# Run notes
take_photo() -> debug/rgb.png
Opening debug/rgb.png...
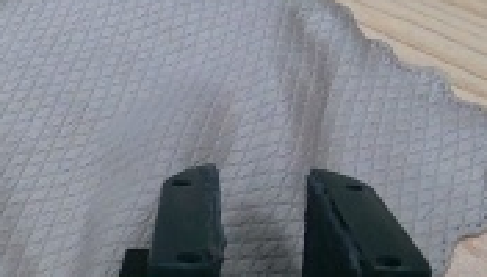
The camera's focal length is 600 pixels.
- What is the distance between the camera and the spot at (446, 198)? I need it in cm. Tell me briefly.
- Around 12.3cm.
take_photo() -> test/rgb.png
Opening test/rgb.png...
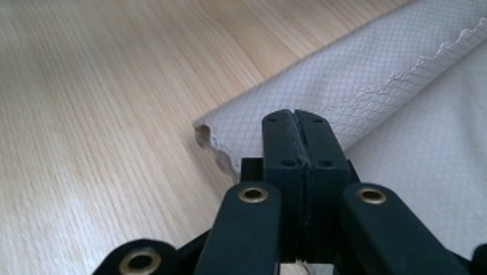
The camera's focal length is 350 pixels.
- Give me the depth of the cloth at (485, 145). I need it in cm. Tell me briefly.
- Its depth is about 14.1cm.
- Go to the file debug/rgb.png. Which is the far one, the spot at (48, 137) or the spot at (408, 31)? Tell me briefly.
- I think the spot at (408, 31).
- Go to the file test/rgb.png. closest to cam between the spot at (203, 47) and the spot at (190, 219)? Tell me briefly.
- The spot at (190, 219), it seems.
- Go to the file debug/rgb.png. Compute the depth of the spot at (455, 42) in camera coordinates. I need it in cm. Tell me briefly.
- About 15.1cm.
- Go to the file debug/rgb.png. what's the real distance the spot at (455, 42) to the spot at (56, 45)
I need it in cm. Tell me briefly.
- Around 9.4cm.
